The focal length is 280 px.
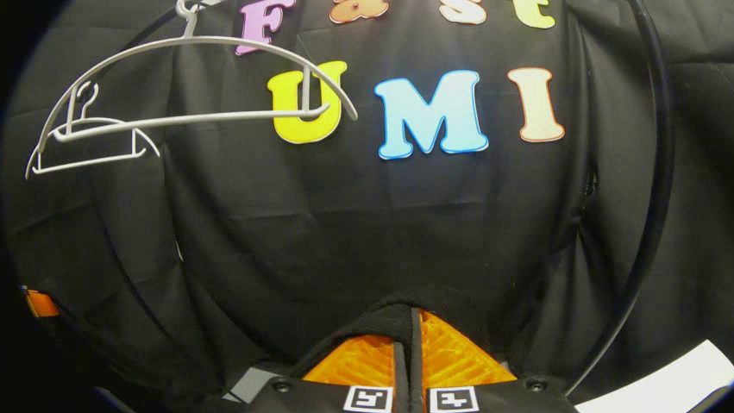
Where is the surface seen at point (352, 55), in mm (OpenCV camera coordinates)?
(-71, -585, 822)

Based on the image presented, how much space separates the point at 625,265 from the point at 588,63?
811 mm

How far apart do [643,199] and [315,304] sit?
42.83 inches

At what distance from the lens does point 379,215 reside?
32.24 inches

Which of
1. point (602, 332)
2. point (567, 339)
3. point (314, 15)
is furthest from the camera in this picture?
point (314, 15)

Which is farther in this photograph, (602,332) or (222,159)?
(222,159)

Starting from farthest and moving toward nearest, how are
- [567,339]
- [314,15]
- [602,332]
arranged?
[314,15], [567,339], [602,332]

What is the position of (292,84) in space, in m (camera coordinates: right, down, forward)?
(-0.282, -0.486, 0.876)

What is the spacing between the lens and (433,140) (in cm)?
78.0

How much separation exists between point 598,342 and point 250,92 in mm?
1555

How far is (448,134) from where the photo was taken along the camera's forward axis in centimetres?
77.0

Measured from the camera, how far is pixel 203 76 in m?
0.910

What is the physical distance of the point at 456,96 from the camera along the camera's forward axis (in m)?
0.759

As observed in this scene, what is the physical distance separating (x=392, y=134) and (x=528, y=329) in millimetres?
990

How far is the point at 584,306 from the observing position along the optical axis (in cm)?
63.5

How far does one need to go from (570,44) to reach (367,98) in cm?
83.6

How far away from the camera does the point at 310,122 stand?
841mm

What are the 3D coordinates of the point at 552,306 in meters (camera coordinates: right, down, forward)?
(0.640, 0.423, 0.761)

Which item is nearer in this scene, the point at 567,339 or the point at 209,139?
the point at 567,339

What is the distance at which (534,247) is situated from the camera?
2.511 feet

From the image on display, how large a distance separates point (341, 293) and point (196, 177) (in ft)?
2.376

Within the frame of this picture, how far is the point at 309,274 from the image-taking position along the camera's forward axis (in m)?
0.879
